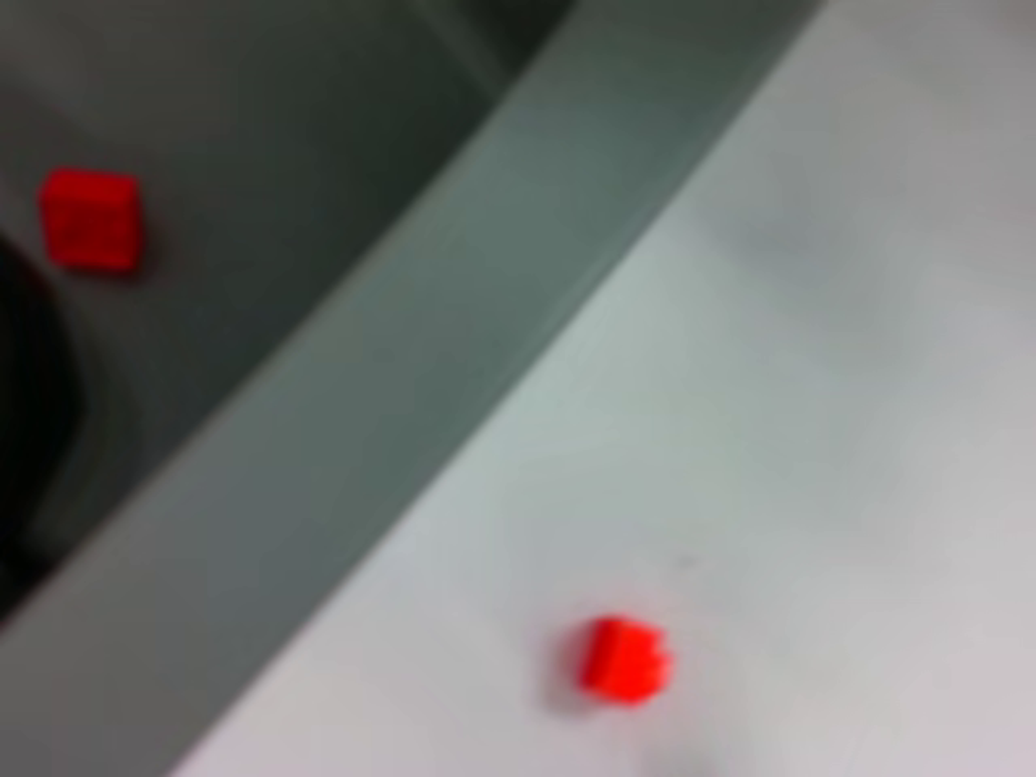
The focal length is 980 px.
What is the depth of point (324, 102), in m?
0.215
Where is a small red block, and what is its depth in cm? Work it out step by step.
Pixel: (91, 209)
Opposite edges: (87, 268), (95, 171)
Size in pixels = sqrt((95 - 87)**2 + (268 - 171)**2) = 97 px
True size ~ 1.9 cm
Depth = focal length * true size / size in pixels = 980 * 1.9 / 97 = 19.2 cm
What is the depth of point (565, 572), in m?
0.208
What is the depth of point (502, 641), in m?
0.203
